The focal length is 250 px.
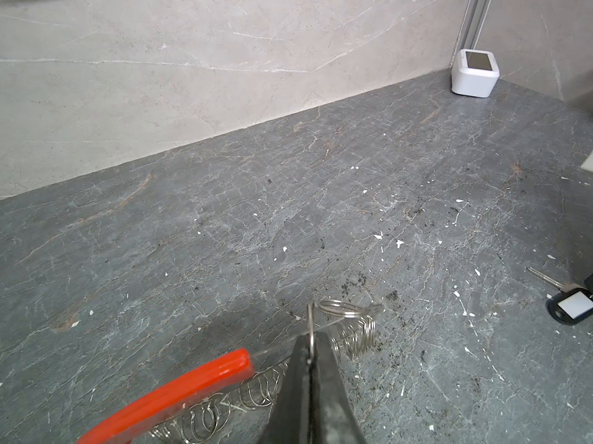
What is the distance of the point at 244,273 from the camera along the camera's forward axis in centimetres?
28.0

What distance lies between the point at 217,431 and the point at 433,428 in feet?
0.518

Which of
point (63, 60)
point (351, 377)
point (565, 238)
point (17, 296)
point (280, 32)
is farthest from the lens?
point (280, 32)

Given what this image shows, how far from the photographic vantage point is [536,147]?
36.8 centimetres

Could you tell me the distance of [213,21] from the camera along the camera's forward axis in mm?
396

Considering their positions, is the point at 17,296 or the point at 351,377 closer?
the point at 351,377

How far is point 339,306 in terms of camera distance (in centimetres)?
24.1

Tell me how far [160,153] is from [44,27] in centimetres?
19.4

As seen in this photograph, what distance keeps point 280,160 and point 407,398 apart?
333mm

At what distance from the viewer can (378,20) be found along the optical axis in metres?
0.497

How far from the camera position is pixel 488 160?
36.0 cm

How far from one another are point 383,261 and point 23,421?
13.03 inches

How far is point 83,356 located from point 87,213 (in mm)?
209

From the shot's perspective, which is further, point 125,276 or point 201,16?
point 201,16

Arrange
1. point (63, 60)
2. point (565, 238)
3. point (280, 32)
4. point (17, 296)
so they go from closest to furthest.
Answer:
point (565, 238)
point (17, 296)
point (63, 60)
point (280, 32)

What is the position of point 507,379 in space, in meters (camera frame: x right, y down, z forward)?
(0.166, 0.116, 0.190)

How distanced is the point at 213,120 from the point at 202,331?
14.75 inches

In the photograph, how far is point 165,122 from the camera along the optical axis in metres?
0.454

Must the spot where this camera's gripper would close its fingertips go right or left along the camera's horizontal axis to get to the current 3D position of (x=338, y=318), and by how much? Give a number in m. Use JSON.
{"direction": "right", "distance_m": 0.034}

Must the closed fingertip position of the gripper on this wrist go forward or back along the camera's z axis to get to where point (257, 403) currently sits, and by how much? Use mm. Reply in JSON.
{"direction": "forward", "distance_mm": 106}

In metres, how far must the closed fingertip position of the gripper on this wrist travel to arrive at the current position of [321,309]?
0.144

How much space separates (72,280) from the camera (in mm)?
302

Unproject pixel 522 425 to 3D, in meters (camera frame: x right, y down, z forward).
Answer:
(0.161, 0.136, 0.172)

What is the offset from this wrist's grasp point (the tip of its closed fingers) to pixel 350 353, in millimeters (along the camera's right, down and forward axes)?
(40, 59, 119)

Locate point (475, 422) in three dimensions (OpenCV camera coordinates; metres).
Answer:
(0.130, 0.136, 0.177)

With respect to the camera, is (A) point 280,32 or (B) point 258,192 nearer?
(B) point 258,192

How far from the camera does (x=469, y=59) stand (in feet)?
1.666
